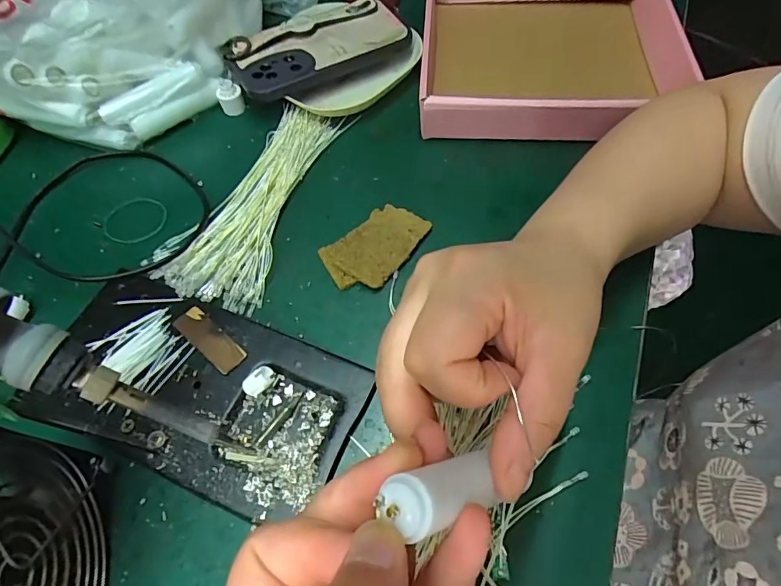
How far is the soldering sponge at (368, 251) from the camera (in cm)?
32.9
